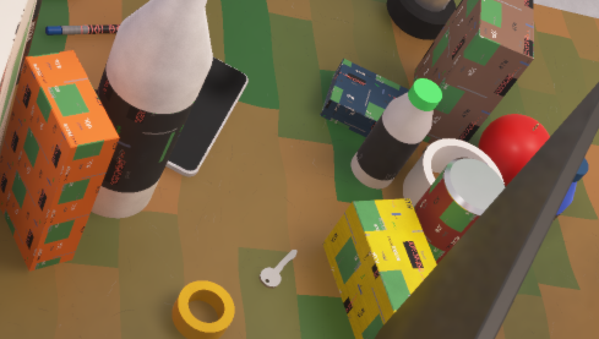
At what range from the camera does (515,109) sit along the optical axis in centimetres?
121.8

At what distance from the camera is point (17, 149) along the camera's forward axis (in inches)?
32.46

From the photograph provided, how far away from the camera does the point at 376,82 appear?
3.650 ft

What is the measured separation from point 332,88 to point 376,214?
0.657ft

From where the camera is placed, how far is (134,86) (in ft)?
2.61

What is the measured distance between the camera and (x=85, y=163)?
76.4 centimetres

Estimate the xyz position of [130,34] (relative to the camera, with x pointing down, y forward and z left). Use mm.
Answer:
(-101, 783, 126)

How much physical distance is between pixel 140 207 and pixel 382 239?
218 millimetres

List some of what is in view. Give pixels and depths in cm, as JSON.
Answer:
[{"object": "box", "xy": [53, 158], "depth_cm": 76.8}]

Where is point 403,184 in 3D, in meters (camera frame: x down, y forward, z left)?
(0.015, 1.077, -0.109)

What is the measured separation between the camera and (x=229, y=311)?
0.89m

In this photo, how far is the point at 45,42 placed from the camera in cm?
101.6

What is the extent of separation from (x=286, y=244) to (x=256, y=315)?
0.284ft

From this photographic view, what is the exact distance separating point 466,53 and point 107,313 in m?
0.43

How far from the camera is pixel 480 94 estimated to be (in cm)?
106.3
